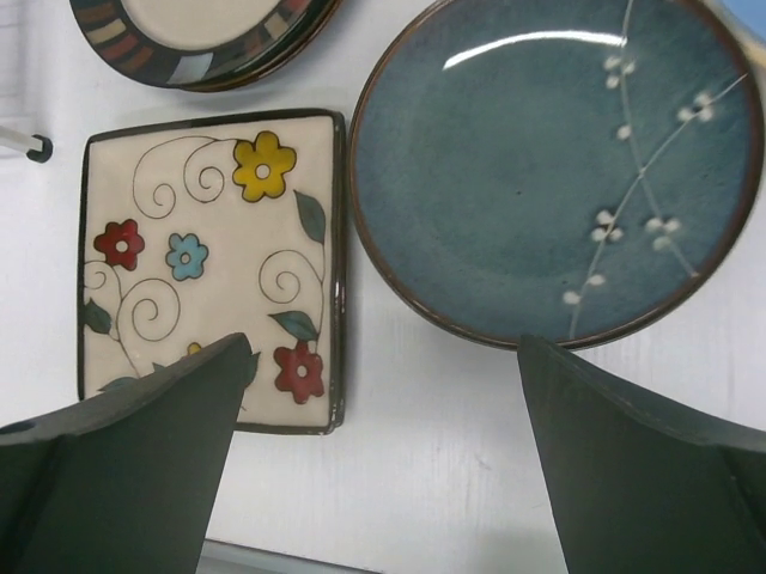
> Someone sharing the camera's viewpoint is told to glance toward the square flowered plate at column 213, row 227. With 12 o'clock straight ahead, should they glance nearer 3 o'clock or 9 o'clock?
9 o'clock
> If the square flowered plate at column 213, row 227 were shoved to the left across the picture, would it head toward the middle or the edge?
the edge
